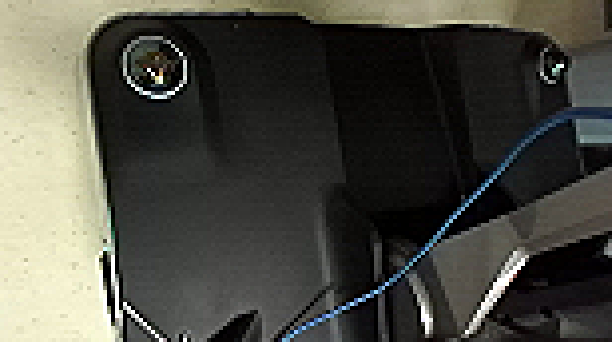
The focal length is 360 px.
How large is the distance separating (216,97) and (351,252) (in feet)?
0.652

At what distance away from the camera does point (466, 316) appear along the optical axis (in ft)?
0.960

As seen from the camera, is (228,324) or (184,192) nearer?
(228,324)

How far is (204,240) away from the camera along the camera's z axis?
0.337 metres

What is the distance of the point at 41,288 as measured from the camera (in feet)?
1.765

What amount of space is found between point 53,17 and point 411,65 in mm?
526

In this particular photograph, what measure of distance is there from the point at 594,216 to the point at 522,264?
0.068 m

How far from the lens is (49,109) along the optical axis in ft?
1.777

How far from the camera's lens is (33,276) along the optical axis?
0.534 metres

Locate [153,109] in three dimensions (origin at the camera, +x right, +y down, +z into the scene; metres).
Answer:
(-0.138, -0.056, 0.329)

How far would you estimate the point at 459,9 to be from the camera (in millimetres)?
832

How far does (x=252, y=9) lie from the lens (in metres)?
0.651

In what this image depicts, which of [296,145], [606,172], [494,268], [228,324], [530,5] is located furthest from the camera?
[530,5]

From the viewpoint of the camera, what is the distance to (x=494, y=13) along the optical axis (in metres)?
0.878

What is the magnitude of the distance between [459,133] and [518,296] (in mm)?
262

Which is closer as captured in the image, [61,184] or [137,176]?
[137,176]

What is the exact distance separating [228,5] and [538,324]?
630 millimetres

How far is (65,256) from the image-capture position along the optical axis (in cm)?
54.8

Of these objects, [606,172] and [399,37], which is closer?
[606,172]

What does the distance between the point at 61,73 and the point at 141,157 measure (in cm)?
33.8

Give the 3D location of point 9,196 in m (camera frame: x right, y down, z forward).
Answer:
(-0.425, 0.037, 0.524)

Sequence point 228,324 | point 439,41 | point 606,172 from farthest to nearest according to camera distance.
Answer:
point 439,41 → point 606,172 → point 228,324

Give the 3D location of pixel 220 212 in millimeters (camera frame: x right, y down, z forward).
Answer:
(-81, 40, 343)
